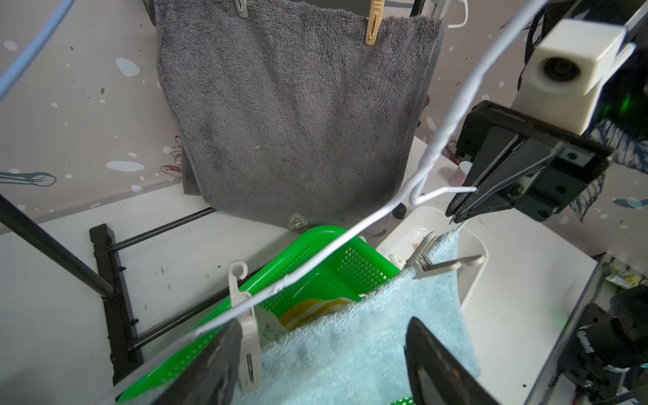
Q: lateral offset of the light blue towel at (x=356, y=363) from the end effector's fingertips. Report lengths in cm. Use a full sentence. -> The side-to-side move that centers the gripper on the light blue towel at (x=356, y=363) is 3.2 centimeters to the right.
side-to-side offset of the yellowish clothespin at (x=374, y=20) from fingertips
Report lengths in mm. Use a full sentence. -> The horizontal offset in the image from the tool tip to the yellowish clothespin at (x=374, y=20) is 61 millimeters to the right.
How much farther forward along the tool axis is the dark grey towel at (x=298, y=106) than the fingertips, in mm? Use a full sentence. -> The remaining forward travel before the fingers are even with the dark grey towel at (x=298, y=106) is 302 millimeters.
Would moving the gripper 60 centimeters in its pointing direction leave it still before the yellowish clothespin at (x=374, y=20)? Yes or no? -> no
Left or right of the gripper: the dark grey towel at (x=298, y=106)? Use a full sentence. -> Relative to my fingers, the dark grey towel at (x=298, y=106) is on my left.
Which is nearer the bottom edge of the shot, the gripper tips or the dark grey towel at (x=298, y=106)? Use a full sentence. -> The gripper tips are closer to the bottom edge than the dark grey towel at (x=298, y=106).
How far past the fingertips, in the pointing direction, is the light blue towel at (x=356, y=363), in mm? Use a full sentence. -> The remaining forward travel before the fingers are even with the light blue towel at (x=356, y=363) is 64 millimeters.
